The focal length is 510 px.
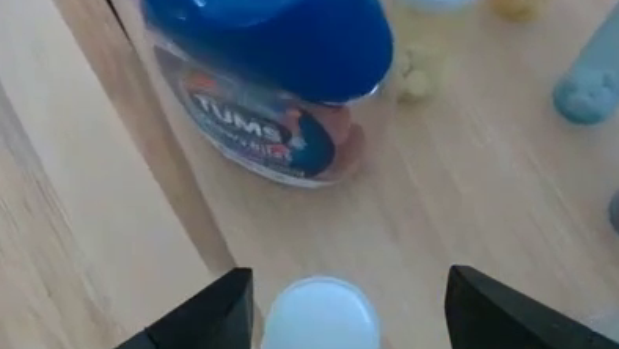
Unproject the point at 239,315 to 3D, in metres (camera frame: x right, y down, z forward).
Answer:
(-0.012, 0.025, 0.090)

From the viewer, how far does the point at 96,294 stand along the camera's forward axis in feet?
0.735

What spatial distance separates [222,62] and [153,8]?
22 millimetres

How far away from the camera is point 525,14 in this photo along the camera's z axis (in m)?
0.215

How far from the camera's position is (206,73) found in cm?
13.5

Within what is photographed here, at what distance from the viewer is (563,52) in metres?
0.210

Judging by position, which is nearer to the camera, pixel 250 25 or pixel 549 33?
pixel 250 25

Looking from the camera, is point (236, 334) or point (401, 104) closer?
point (236, 334)

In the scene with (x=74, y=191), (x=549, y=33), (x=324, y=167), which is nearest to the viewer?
(x=324, y=167)

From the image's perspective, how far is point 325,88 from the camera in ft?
0.410

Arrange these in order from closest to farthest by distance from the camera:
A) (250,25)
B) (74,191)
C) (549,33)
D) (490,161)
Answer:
(250,25) → (490,161) → (549,33) → (74,191)

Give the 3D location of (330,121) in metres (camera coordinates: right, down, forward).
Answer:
(0.006, -0.014, 0.138)

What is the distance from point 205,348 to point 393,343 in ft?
0.365

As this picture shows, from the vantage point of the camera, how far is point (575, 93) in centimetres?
19.1

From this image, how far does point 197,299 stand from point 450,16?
114mm

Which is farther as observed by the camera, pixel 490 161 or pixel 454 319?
pixel 490 161

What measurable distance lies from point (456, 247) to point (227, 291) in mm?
113

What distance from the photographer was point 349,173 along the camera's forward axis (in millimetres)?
179

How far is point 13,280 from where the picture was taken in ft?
0.747

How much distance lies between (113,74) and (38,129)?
0.047m

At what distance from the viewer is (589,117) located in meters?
0.194

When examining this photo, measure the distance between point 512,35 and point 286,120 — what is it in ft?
0.410

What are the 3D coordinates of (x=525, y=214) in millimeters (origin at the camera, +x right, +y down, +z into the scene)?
(79, 15, 185)
